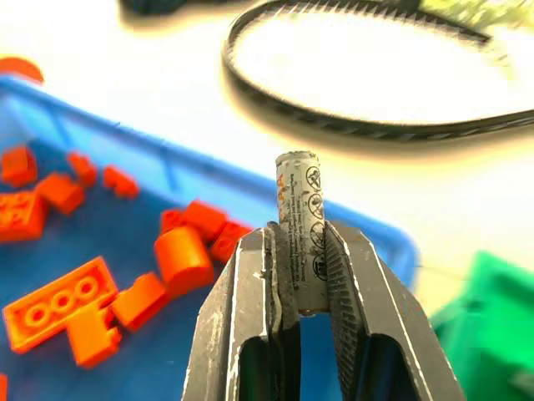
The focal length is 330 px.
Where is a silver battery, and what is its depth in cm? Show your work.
Position in the image: (301, 210)
Edge pixels: (296, 151), (309, 313)
Size in pixels = sqrt((309 - 296)^2 + (313 - 151)^2) = 163 px
Real size: about 4.7 cm
Distance = focal length * real size / size in pixels = 330 * 4.7 / 163 = 9.5 cm
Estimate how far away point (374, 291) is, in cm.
6.4
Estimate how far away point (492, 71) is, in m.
0.350
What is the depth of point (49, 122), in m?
0.271
